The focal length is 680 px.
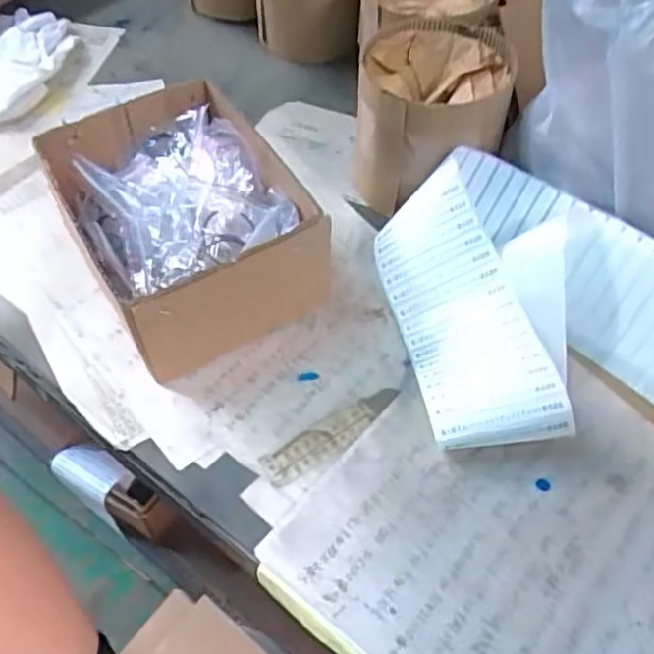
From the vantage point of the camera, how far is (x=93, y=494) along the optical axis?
783 mm

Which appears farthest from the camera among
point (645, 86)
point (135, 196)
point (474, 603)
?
point (135, 196)

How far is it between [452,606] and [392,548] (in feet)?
0.150

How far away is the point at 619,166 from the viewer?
458 mm

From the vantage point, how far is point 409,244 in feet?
1.634

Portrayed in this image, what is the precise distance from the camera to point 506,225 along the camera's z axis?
51.8 cm

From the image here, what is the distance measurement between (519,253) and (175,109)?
28.0cm

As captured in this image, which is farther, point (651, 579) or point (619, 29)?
point (619, 29)

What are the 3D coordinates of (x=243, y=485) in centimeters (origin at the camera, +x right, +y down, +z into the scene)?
(-5.3, 10.0, 43.1)

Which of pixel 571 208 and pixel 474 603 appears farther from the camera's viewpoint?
pixel 571 208

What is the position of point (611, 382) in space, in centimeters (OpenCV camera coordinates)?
(19.4, 3.8, 46.3)

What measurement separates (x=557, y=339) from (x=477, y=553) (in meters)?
0.158

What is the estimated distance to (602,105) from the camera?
0.463 m

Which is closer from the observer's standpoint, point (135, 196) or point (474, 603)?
point (474, 603)

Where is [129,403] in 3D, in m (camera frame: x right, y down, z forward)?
(-0.135, 0.052, 0.462)

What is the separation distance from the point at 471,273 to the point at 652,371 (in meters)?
0.138

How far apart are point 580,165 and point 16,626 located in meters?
0.444

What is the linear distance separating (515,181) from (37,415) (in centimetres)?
63.8

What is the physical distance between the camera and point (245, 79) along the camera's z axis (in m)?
0.749

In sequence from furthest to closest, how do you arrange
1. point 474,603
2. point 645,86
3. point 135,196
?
point 135,196 → point 645,86 → point 474,603

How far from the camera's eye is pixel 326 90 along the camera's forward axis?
0.686 metres

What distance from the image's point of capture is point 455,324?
18.59 inches

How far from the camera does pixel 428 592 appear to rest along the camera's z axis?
1.266 feet
